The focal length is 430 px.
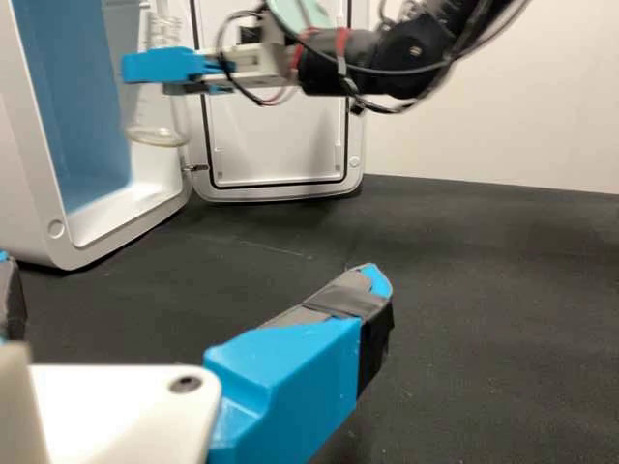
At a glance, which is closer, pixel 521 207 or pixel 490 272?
pixel 490 272

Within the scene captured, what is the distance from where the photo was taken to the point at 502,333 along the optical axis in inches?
14.75

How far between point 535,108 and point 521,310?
1.421 ft

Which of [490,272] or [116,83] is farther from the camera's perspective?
[116,83]

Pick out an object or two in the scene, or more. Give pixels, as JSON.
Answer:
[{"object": "flask", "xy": [155, 132]}]

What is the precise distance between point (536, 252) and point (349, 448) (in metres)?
0.362

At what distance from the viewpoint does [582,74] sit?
2.180 feet

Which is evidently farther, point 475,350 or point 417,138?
point 417,138

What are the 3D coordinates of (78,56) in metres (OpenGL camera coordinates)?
(-0.324, 0.252, -0.624)

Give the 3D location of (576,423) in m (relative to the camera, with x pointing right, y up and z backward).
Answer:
(0.176, -0.125, -0.287)

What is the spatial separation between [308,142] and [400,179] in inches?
8.38

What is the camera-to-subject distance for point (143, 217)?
56.9 centimetres

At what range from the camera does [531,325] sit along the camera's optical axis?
1.266ft

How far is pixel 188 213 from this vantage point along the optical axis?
64.5 cm

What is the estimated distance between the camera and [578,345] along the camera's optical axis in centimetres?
36.1

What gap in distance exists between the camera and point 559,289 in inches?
17.32

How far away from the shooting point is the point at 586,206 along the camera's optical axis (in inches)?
25.78

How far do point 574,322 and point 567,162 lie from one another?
423 millimetres
